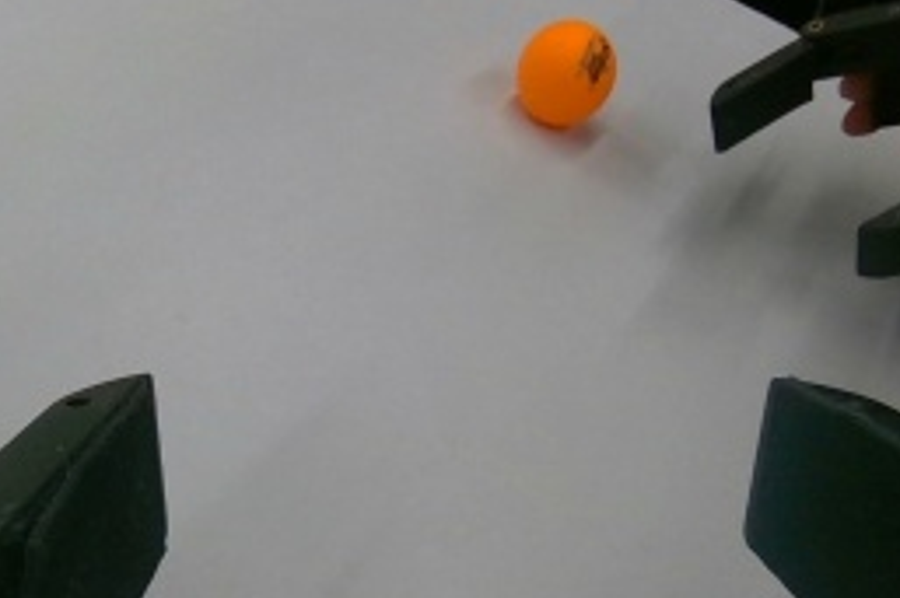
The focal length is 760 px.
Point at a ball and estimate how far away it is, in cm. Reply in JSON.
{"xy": [565, 68], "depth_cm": 29.4}
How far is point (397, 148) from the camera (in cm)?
29.1
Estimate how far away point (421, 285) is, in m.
0.253
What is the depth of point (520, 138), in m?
0.313
